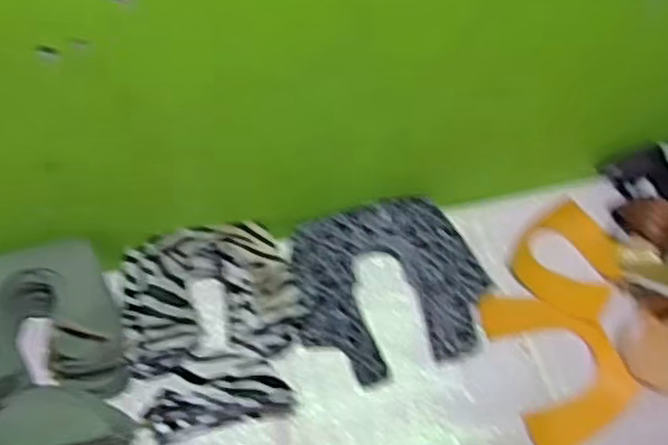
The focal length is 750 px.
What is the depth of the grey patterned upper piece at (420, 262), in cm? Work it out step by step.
Edge pixels: (297, 286), (493, 288)
Real size ~ 20.1 cm
Size in pixels = sqrt((493 - 297)**2 + (288 - 286)**2) = 196 px
Distance from the camera = focal length * real size / size in pixels = 750 * 20.1 / 196 = 76.9 cm
